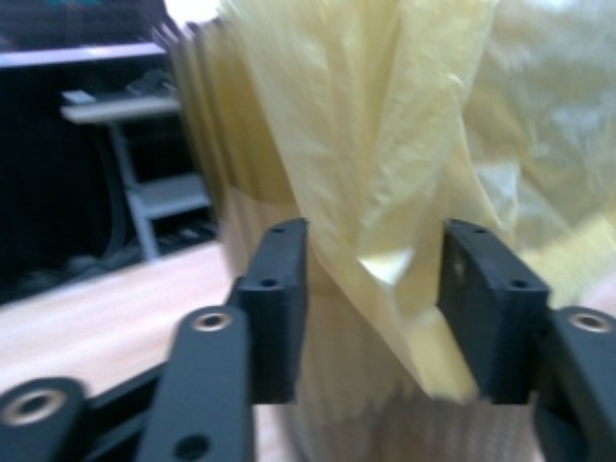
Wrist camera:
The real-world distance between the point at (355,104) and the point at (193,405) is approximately 8 centimetres.
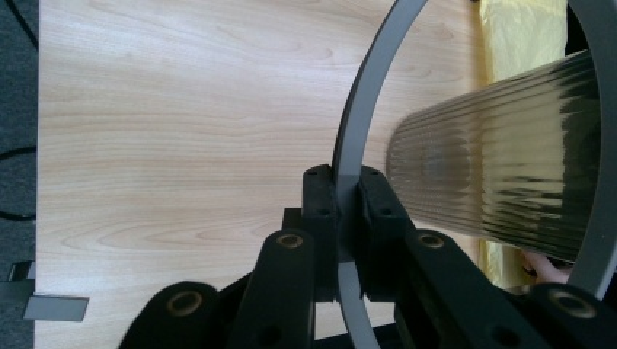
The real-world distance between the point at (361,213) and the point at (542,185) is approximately 25 centimetres.
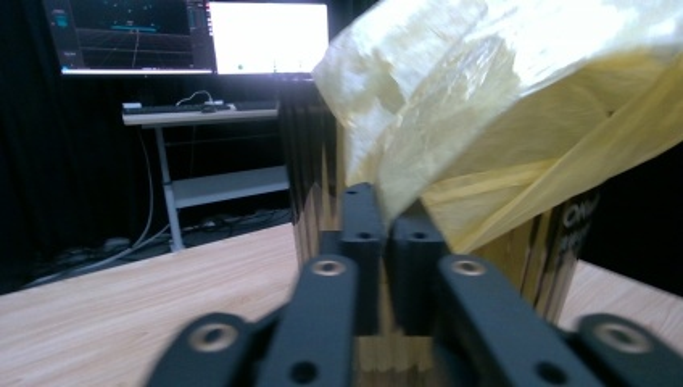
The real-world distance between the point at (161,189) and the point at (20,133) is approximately 62 centimetres.
